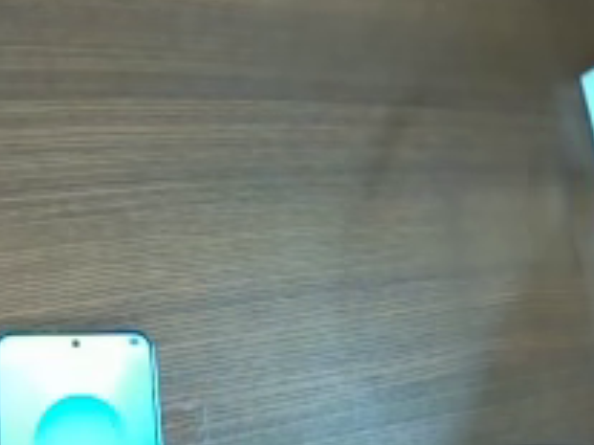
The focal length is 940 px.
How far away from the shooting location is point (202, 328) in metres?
0.42

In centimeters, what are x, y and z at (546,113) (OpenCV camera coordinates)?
(16.0, -7.0, 60.8)

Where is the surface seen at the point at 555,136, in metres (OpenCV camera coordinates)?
(0.165, -0.055, 0.606)

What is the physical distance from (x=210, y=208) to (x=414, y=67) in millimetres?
174

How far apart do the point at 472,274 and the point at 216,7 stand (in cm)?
20.4

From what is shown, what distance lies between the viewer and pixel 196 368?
40.9 cm

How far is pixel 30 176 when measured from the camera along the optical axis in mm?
386

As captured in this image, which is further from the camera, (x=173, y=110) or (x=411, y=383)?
(x=411, y=383)

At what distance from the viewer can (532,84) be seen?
1.984ft

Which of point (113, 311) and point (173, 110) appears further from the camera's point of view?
point (173, 110)

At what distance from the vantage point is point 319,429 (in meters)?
0.44

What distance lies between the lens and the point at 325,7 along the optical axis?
513 mm

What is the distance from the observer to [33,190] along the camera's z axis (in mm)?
385

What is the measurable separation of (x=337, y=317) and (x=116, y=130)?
142 mm

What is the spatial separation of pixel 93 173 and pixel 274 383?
126mm

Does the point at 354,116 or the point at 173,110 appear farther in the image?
the point at 354,116

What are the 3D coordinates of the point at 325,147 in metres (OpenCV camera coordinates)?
(0.014, -0.039, 0.487)

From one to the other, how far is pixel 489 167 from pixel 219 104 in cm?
18.6

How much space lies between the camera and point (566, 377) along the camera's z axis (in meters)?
0.55

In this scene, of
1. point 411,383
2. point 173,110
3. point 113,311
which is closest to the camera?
point 113,311

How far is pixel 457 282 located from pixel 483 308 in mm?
22

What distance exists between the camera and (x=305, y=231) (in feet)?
1.53

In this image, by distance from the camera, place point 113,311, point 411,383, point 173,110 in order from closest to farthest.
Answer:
point 113,311 < point 173,110 < point 411,383
